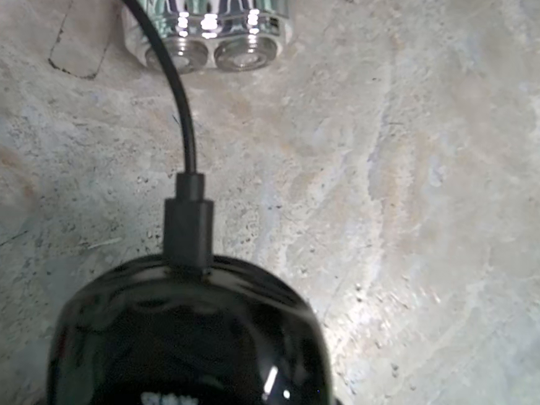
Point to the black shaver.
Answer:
[182,365]

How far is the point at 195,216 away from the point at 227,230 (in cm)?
7.2

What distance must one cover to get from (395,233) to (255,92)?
0.231 ft

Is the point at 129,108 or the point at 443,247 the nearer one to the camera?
the point at 129,108

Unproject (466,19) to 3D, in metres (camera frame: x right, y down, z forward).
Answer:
(0.074, -0.068, 0.178)

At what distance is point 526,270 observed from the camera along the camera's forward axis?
17.7 centimetres

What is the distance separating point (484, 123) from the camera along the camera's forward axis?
6.97 inches

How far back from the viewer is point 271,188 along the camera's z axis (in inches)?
6.09

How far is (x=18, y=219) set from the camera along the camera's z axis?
0.431 ft

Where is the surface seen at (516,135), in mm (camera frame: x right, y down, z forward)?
(91, -25, 180)

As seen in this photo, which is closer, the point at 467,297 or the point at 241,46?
the point at 241,46

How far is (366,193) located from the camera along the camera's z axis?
164 millimetres

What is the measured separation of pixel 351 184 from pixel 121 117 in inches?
3.45

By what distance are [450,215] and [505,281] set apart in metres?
0.030

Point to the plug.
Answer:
(188, 224)

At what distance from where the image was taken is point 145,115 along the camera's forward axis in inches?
5.69

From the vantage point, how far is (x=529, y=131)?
0.595ft

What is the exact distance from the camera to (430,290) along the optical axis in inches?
6.59
